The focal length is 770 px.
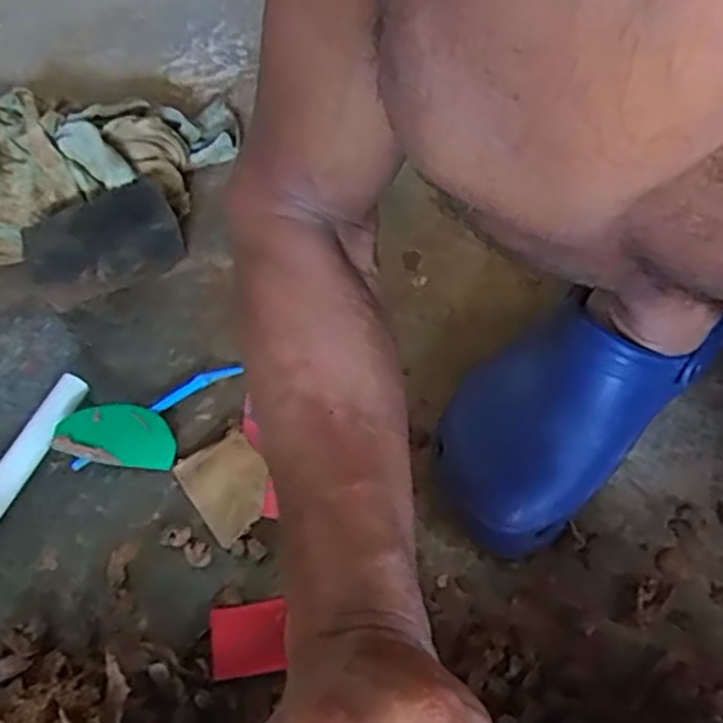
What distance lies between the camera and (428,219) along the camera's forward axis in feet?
2.146

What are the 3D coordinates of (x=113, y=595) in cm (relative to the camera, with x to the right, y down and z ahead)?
(-15.5, 14.6, 47.9)

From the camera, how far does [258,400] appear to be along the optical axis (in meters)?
0.357

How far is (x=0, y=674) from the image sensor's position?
0.448m

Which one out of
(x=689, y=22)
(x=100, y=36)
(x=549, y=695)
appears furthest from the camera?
(x=100, y=36)

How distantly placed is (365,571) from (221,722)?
0.195m

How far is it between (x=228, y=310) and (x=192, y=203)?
13.1 cm

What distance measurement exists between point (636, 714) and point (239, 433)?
300 millimetres

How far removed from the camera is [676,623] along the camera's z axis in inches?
17.77

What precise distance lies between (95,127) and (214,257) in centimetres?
16.4

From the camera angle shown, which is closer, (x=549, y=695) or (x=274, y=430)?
(x=274, y=430)

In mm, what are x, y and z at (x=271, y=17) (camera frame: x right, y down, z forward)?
(-37, -140, 311)

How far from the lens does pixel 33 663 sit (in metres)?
0.451

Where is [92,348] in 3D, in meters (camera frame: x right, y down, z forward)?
(-0.214, -0.011, 0.609)

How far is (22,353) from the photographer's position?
610 millimetres

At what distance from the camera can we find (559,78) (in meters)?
0.141

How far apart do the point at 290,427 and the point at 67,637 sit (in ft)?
0.795

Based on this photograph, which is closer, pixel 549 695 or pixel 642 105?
pixel 642 105

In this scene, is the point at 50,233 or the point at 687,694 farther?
the point at 50,233

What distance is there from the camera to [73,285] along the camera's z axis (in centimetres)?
60.8

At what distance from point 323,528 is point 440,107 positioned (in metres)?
0.198

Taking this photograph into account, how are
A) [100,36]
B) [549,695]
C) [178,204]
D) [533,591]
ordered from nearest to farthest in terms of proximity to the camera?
1. [549,695]
2. [533,591]
3. [178,204]
4. [100,36]

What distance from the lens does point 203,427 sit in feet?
1.829
